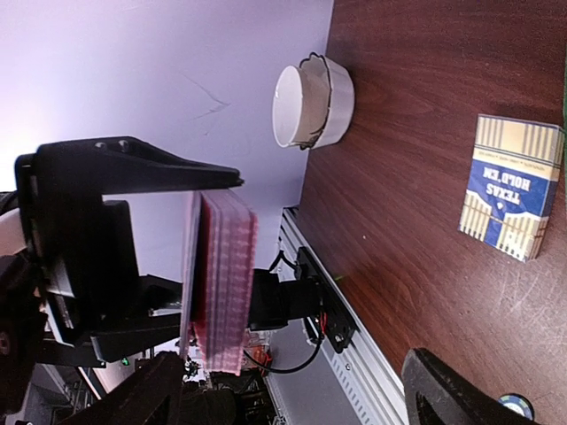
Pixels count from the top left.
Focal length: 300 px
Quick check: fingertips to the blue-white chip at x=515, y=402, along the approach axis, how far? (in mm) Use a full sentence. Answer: Along where the gripper points, the separation between its tips and the blue-white chip at x=515, y=402 is 18 millimetres.
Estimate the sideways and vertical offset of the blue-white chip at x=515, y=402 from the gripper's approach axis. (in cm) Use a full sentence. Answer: The sideways and vertical offset from the gripper's axis to the blue-white chip at x=515, y=402 is 17.5 centimetres to the right and 11.1 centimetres down.
